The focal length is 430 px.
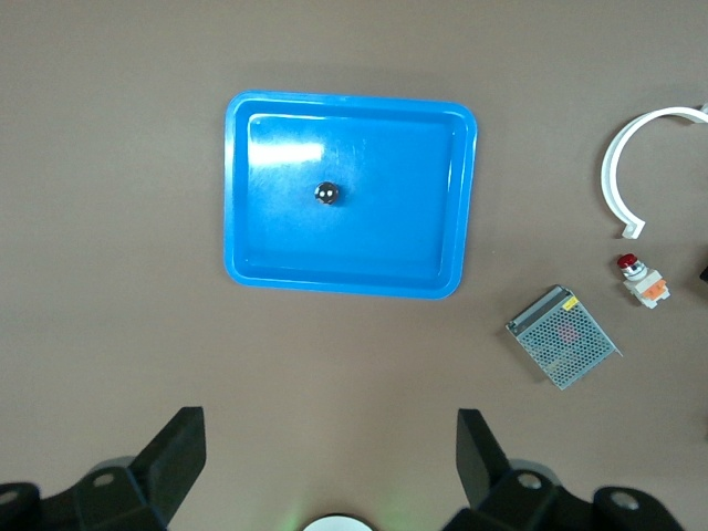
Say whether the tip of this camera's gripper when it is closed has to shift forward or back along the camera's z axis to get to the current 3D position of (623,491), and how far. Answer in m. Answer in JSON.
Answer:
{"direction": "back", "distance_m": 0.066}

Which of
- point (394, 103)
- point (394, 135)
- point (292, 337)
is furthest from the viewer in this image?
point (292, 337)

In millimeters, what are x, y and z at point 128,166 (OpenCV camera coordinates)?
(-327, -148, 609)

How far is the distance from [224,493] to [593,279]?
0.675 metres

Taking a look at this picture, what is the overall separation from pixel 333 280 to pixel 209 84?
0.320 m

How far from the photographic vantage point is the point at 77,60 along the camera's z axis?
0.584 metres

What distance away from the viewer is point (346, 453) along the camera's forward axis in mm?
685

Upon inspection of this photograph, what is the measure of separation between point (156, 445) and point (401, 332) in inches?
21.28

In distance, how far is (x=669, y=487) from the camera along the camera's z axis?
2.244ft

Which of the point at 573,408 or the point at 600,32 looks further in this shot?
the point at 573,408

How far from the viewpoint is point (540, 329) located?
59.9 cm

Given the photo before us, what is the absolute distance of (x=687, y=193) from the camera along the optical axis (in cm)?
59.9

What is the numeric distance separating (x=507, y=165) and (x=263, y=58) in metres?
0.365

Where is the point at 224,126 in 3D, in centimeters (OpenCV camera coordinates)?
(-18.6, -20.0, 59.6)

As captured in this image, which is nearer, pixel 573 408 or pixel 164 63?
pixel 164 63

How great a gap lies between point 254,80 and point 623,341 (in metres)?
0.656

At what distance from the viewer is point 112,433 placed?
68.8cm

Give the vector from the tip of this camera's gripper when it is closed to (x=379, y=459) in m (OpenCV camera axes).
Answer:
(0.046, 0.242, 0.522)

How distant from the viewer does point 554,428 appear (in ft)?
2.197

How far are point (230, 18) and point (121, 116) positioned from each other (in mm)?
204

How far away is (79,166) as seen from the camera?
0.610 metres

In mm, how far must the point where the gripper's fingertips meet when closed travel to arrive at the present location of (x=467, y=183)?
478

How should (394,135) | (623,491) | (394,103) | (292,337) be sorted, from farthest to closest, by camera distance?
(292,337) → (394,135) → (394,103) → (623,491)

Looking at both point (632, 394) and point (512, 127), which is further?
point (632, 394)

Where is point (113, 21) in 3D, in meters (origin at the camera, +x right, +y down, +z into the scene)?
(-0.329, -0.336, 0.574)

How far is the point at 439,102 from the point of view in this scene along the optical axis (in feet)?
1.823

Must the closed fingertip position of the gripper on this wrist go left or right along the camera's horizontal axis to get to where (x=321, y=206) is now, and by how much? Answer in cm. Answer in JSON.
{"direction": "left", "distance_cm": 4.1}
